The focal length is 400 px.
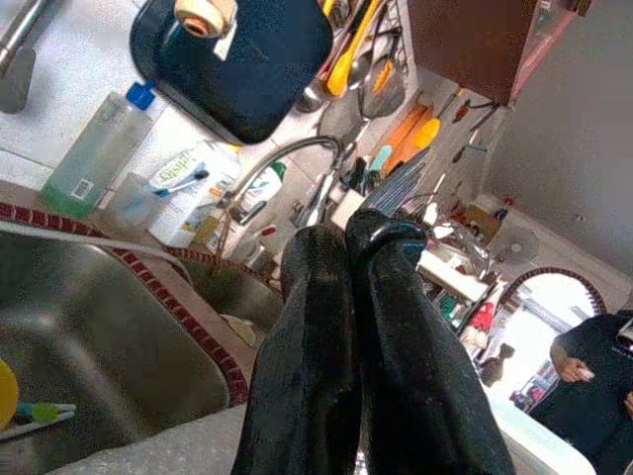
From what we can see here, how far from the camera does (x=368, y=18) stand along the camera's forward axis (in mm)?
791

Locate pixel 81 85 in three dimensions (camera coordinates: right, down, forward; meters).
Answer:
(-0.298, -0.192, 0.499)

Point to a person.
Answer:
[593,376]

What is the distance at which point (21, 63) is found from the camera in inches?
15.29

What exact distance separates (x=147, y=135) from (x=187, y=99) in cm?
10.1

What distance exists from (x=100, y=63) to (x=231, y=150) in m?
0.248

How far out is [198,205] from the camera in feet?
2.211

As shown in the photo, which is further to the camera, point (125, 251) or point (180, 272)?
point (180, 272)

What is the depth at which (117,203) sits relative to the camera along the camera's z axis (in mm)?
582

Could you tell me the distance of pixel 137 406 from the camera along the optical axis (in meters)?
0.494

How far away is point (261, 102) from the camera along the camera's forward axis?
667 mm

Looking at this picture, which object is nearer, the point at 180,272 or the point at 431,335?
the point at 431,335

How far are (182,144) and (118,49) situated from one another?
0.189 meters

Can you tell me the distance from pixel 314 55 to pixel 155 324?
508 mm

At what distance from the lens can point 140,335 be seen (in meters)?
0.514

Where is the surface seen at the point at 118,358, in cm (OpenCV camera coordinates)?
(-25.8, 15.6, 51.3)

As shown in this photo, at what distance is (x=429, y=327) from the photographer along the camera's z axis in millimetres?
65

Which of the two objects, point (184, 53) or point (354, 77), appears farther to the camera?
point (354, 77)
